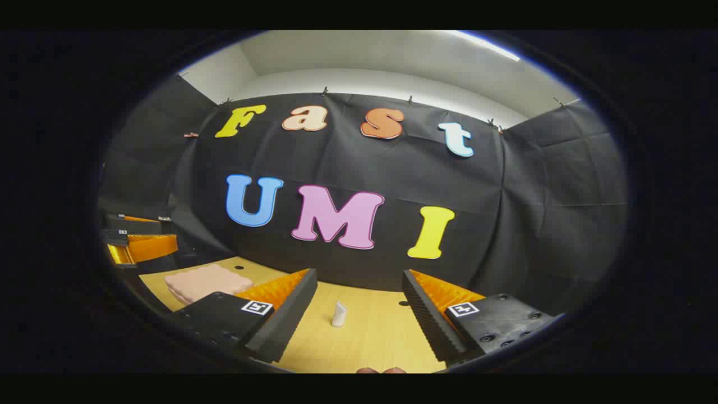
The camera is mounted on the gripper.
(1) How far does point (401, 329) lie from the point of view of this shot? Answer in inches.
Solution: 19.1 in.
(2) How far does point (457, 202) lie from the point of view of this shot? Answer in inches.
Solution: 28.4 in.
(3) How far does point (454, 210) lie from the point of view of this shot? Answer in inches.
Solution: 28.5 in.
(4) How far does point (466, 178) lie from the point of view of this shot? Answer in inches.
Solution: 28.1 in.
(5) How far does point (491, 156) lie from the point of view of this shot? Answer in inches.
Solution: 27.4 in.
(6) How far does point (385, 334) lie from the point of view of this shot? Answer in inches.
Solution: 17.9 in.
